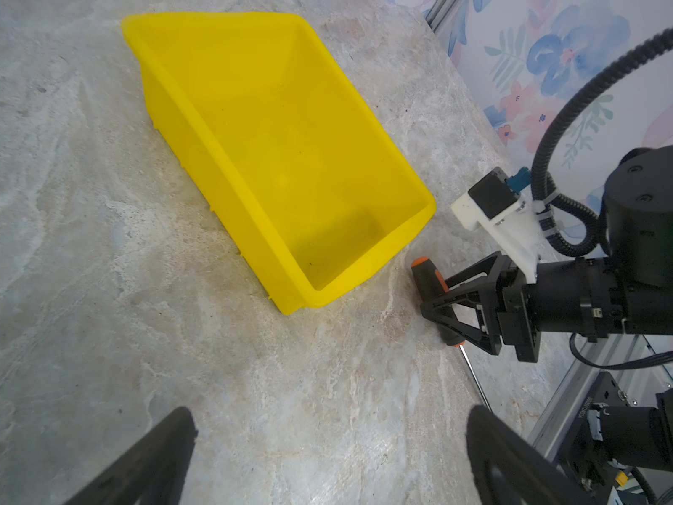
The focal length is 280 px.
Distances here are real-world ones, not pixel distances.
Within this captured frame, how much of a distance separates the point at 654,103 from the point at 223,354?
68.6 cm

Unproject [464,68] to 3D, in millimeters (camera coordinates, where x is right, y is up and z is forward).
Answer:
(294, 396, 663)

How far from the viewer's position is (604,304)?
208 mm

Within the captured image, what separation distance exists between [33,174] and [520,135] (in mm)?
745

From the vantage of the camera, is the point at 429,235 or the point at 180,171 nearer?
the point at 180,171

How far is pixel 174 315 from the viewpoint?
0.21 metres

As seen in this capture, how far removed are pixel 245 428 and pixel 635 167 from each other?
305 millimetres

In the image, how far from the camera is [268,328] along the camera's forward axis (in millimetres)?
238

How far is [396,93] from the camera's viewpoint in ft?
1.51

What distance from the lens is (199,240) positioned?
23.9cm

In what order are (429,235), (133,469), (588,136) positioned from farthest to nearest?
(588,136) → (429,235) → (133,469)

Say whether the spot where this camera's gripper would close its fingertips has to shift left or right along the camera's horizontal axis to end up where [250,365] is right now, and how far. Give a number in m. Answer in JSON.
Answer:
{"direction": "left", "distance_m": 0.066}

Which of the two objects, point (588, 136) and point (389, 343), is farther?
point (588, 136)

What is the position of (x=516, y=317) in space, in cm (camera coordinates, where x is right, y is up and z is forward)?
(14.6, -5.0, 23.2)

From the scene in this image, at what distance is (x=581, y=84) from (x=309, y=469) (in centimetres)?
69.0

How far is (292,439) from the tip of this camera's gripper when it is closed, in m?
0.15

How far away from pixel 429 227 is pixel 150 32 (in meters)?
0.33

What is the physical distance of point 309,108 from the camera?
0.33 metres

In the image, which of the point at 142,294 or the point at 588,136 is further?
the point at 588,136

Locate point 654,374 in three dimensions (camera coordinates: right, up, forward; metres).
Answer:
(0.536, -0.192, 0.483)

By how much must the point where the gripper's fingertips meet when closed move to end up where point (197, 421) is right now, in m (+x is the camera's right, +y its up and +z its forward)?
(-0.095, -0.058, 0.100)

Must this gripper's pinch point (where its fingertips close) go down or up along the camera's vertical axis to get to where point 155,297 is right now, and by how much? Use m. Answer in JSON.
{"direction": "up", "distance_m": 0.020}

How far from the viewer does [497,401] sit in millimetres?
322

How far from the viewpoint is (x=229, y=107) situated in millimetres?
298

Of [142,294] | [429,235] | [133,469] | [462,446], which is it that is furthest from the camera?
[429,235]

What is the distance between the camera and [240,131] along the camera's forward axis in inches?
11.59

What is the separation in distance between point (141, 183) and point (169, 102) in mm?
73
